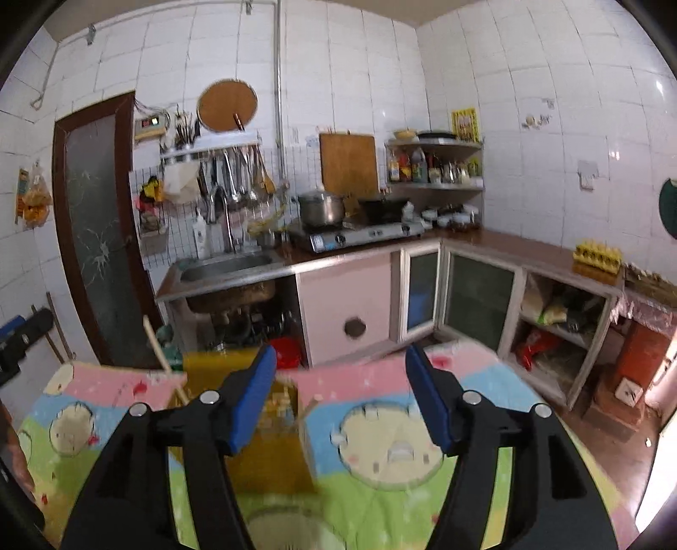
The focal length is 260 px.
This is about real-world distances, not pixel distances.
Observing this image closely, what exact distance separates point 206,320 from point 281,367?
634 mm

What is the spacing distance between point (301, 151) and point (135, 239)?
3.816ft

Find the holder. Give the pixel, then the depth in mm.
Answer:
(271, 440), 189 mm

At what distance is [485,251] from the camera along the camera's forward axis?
4.013ft

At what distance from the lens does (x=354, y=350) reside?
4.902 feet

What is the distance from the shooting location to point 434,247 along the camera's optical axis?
1481 mm

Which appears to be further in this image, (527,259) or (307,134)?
(307,134)

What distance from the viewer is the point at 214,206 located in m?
1.259

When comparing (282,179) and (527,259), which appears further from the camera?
(282,179)

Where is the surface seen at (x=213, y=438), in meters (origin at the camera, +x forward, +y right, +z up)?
(0.057, -0.035, -0.045)

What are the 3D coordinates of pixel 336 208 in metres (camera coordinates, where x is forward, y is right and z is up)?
(1.303, -0.017, 0.355)

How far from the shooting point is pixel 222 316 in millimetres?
1500

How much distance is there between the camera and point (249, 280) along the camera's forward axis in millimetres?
1007

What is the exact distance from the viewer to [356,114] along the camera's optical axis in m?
1.610

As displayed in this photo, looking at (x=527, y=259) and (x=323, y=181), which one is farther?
(x=323, y=181)

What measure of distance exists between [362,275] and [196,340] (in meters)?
0.989

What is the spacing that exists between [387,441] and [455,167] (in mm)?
1821

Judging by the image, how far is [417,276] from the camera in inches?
58.43
